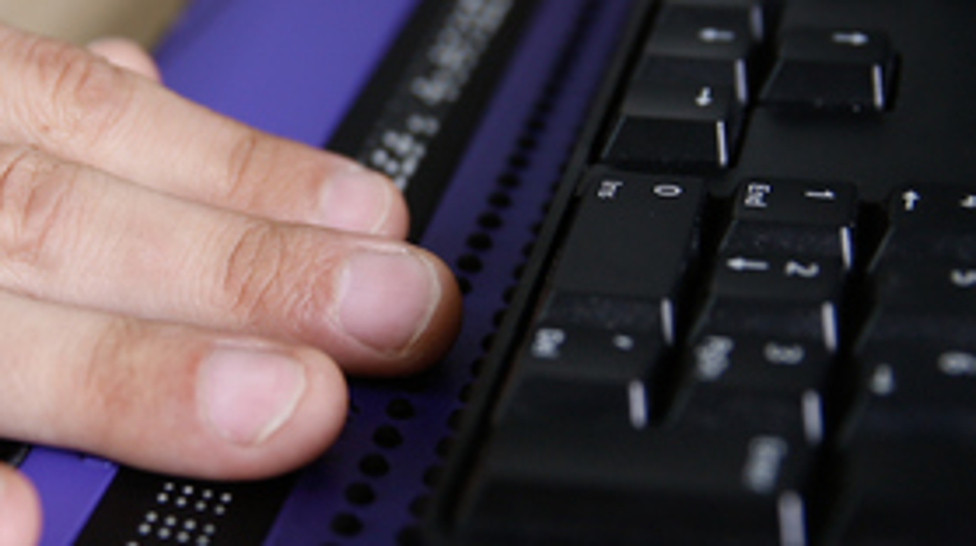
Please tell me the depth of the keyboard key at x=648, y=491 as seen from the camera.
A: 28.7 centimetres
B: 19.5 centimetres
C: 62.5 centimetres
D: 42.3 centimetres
A
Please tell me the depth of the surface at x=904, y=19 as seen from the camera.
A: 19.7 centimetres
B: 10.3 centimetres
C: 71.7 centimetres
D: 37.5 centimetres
D
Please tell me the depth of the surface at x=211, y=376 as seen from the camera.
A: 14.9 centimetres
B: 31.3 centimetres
B
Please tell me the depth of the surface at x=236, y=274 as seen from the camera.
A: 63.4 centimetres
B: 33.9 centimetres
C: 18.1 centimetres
B
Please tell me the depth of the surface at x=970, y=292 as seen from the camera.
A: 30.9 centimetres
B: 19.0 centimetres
A
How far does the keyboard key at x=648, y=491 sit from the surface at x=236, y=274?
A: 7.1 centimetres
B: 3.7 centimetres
A
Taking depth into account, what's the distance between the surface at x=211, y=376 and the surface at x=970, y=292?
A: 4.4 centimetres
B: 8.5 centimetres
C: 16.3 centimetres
B
